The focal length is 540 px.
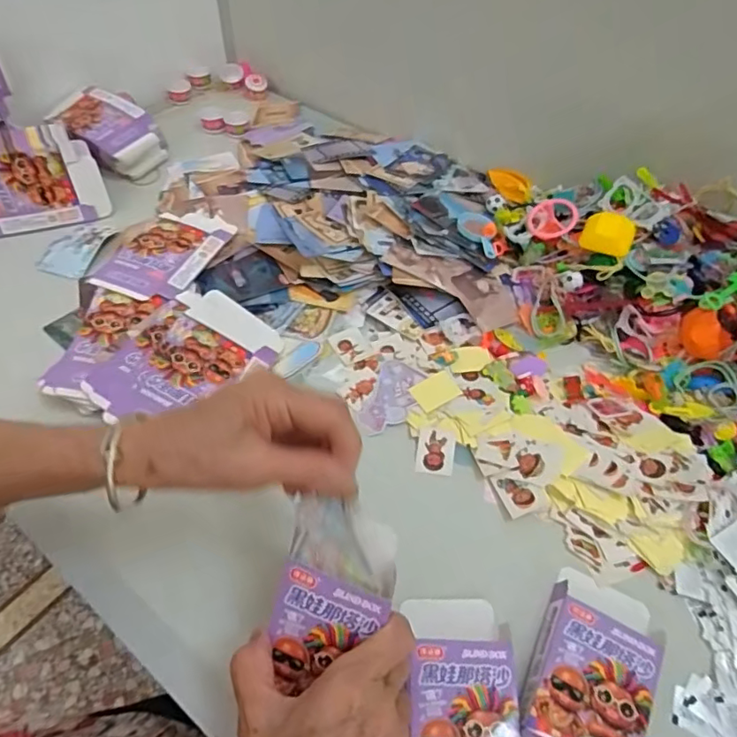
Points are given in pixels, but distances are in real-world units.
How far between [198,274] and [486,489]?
352mm

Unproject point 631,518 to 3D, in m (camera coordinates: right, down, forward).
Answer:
(0.199, 0.114, 0.412)

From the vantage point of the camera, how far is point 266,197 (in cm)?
63.7

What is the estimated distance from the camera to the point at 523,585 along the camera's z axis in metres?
0.40

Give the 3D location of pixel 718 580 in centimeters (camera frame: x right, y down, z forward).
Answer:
(25.4, 15.4, 39.4)

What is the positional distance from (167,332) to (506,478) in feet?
1.05

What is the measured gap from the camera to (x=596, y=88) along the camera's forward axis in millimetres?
630

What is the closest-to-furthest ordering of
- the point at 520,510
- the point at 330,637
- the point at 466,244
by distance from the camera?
the point at 330,637, the point at 520,510, the point at 466,244

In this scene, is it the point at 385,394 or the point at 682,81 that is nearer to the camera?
the point at 385,394

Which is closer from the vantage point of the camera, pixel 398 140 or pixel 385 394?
pixel 385 394

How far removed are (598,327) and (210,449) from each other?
15.92 inches

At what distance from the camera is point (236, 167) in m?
0.70

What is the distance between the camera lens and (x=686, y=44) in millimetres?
594

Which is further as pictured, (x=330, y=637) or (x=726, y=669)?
(x=726, y=669)

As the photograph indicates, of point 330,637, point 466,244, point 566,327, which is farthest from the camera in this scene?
point 466,244

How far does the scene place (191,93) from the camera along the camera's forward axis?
83.2 centimetres

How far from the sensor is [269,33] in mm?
785

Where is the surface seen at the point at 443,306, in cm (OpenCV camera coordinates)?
(7.5, -6.3, 54.9)

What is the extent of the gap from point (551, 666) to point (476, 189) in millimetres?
520

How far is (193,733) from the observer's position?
0.42 meters

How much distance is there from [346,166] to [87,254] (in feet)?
1.05

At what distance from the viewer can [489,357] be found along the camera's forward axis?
20.13 inches

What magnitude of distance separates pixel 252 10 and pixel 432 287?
52.1cm
